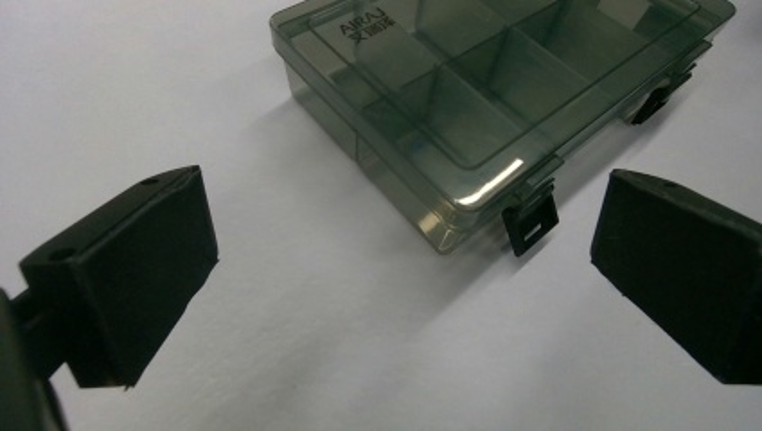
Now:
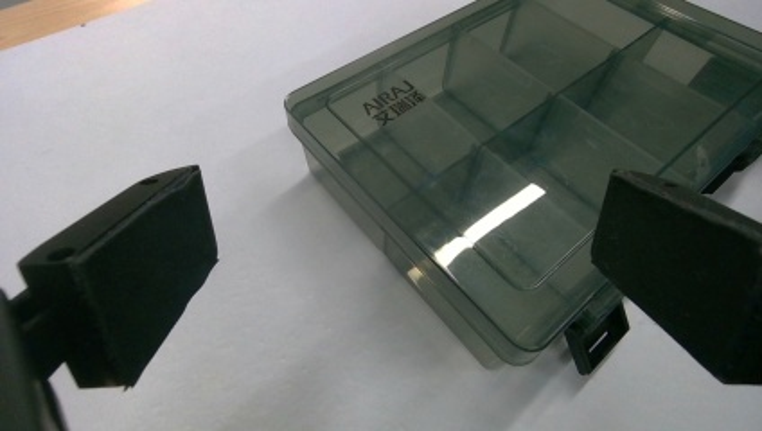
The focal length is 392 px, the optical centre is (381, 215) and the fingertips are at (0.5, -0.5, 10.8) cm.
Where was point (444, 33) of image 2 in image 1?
out of view
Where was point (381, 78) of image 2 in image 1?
[358, 7]
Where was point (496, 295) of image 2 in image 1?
[445, 172]
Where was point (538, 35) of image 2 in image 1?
out of view
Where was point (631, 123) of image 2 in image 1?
[569, 50]
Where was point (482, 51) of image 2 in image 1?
out of view
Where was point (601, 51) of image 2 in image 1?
out of view
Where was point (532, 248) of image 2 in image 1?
[477, 140]
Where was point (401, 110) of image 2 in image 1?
[373, 31]
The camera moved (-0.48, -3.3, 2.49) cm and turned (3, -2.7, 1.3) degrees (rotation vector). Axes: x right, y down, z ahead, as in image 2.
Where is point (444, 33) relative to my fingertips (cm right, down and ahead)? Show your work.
In image 1: out of view, so can't triangulate
Depth by eye ≈ 19.6 cm
Right of the camera = (x − centre x) × depth / focal length = (444 − 381) × 19.6 / 392 = 3.2 cm
Down from the camera = (y − centre y) × depth / focal length = (33 − 215) × 19.6 / 392 = -9.1 cm
Offset = (right, down, depth) − fingertips = (3.2, -9.1, 19.6) − (0.5, -0.5, 10.8) = (2.7, -8.6, 8.8) cm
Would the fingertips close on that exact spot? no
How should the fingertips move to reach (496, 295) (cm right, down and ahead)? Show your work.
In image 1: (445, 172)
Lens distortion: small
Without the rotation = (445, 172) rotated by (-3, 2.7, -1.3) degrees = (463, 191)
Shift in y = 191 − 295 = -104 px
Pixels from centre = 191 − 215 = -24 px
Depth = (focal length × move down − pixels from centre × move ahead) / shift = (392 × (-3.3) − (-24) × 2.49) / (-104) = (-1293.6 − (-59.76)) / (-104) = -1233.84 / (-104) = 11.9 cm
Right of the camera = (x − centre x) × depth / focal length = (496 − 381) × 11.9 / 392 = 3.5 cm
Down from the camera = (y − centre y) × depth / focal length = (295 − 215) × 11.9 / 392 = 2.4 cm
Offset = (right, down, depth) − fingertips = (3.5, 2.4, 11.9) − (0.5, -0.5, 10.8) = (3.0, 2.9, 1.1) cm
Would the fingertips close on that exact spot? no
